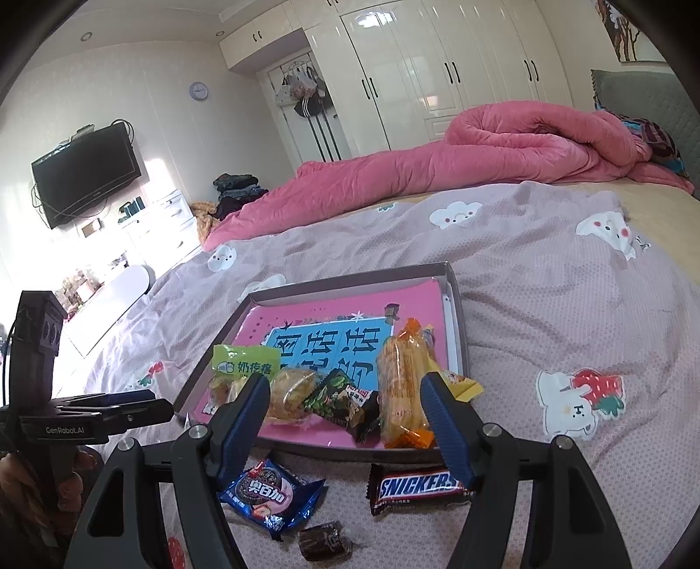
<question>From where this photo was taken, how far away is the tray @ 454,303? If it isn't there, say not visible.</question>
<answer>27 centimetres.</answer>
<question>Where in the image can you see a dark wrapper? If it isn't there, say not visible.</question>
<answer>339,403</answer>
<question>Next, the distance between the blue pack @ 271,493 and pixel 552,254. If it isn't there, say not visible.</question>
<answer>39 centimetres.</answer>
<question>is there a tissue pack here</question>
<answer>No.</answer>
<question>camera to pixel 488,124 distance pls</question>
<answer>68 centimetres.</answer>
